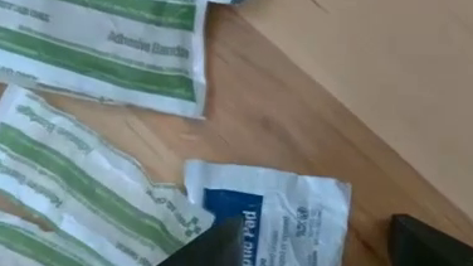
Prompt: What is the remaining forward travel for the fingers to reach the green-white strip sachet @ column 91, row 25? Roughly is fine.
Response: 0.03 metres

Prompt: gripper to the green-white strip sachet @ column 91, row 25: go left or go right?
Response: left

Prompt: In the wrist camera image, what side-to-side and up-down translation aligns the tool tip with the blue label @ column 228, row 203? Roughly is fine.
Response: left 0.03 metres / up 0.00 metres

Prompt: Where is the green-striped strip @ column 164, row 14 left-right relative to the gripper fingers, and how far? Roughly is fine.
Response: left 0.04 metres

